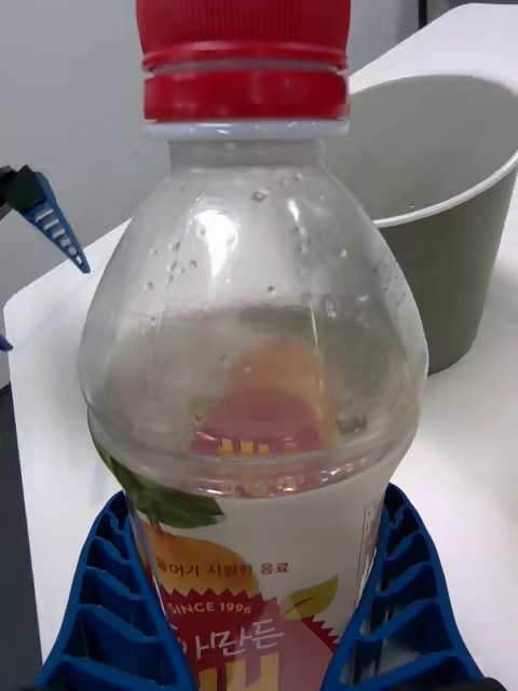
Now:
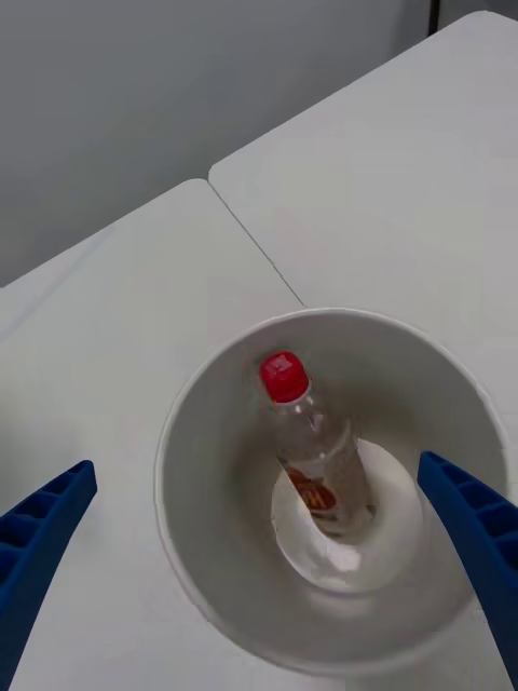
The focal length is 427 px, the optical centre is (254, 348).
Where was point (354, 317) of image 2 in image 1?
[391, 84]
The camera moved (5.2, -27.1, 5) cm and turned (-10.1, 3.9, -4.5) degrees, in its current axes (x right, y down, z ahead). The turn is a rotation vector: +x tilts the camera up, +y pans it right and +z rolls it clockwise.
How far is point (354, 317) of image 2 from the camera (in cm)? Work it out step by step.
In image 1: (391, 84)
Lens distortion: small
Corrected for the turn = (391, 84) rotated by (10.1, -3.9, 4.5) degrees = (401, -13)
Disparity in y = -13 - 317 = -330 px
Pixels from centre = -13 - 348 = -361 px
Depth = (focal length * move down - pixels from centre * move ahead) / disparity = (427 * (-27.1) - (-361) * 5) / (-330) = (-11571.7 - (-1805)) / (-330) = -9766.7 / (-330) = 29.6 cm
